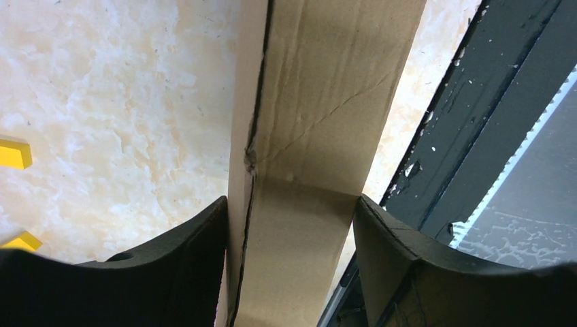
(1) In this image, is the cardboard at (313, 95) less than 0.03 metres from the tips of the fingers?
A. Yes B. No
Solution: B
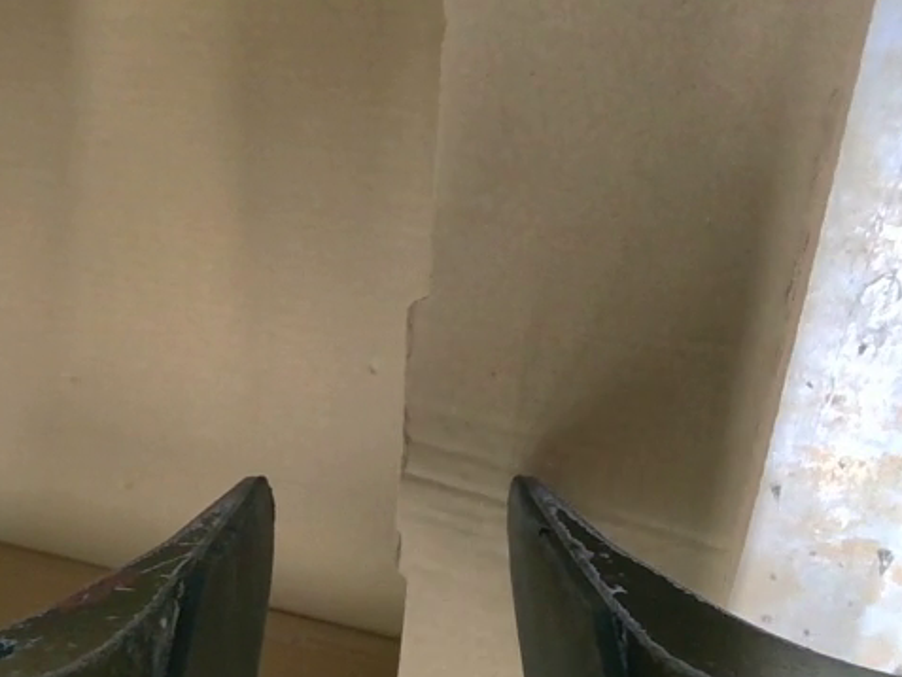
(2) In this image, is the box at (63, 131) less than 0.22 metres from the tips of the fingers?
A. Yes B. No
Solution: A
